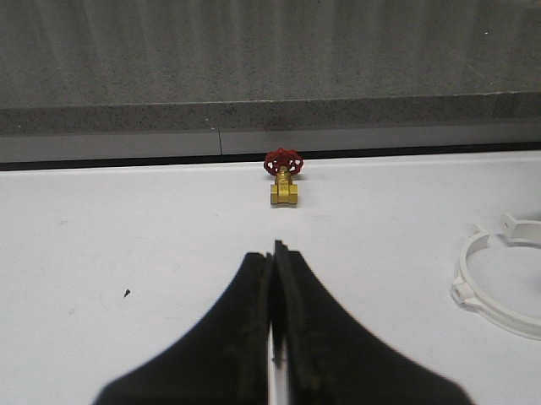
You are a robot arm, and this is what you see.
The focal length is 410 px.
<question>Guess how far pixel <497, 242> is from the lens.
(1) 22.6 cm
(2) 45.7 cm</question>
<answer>2</answer>
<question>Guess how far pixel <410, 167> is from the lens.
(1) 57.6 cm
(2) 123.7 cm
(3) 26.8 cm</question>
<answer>1</answer>
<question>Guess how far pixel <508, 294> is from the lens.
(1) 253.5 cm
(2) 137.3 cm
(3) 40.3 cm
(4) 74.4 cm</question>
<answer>3</answer>
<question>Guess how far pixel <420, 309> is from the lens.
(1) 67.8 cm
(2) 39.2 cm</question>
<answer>2</answer>
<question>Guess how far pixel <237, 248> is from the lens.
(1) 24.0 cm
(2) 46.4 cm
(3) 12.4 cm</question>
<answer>2</answer>
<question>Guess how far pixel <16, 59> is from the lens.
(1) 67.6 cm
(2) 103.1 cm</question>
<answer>1</answer>
